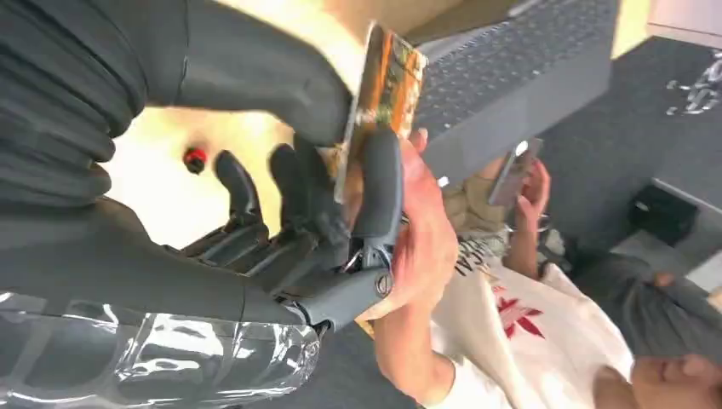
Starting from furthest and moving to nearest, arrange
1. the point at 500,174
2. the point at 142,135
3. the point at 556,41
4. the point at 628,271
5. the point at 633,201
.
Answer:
the point at 633,201 > the point at 628,271 > the point at 500,174 > the point at 556,41 > the point at 142,135

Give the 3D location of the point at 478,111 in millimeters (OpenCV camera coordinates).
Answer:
(160, -133, 505)

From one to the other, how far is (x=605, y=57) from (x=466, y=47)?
0.834 feet

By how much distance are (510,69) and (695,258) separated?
2.345m

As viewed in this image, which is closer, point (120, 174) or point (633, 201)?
point (120, 174)

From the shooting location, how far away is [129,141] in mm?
356

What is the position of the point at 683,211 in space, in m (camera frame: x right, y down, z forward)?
(1.812, 0.023, 2.054)

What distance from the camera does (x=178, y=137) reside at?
0.375 m

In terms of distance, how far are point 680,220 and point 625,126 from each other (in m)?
0.767

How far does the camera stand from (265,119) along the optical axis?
1.331 ft

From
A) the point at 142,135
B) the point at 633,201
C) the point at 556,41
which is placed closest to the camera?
the point at 142,135

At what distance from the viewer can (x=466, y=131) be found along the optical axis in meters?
0.519

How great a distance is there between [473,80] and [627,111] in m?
1.698

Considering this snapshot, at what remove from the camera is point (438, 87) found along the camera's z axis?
1.504 ft

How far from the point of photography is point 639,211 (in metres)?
2.247

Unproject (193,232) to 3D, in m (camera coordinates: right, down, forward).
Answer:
(-0.202, 0.029, 0.441)

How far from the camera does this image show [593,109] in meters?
1.608

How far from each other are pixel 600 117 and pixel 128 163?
187.8 cm

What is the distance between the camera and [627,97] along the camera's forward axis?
166.5cm

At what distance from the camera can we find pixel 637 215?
2262mm

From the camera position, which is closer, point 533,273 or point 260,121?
point 260,121

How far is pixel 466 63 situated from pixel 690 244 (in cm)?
244.0

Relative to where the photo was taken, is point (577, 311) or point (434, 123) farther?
point (577, 311)
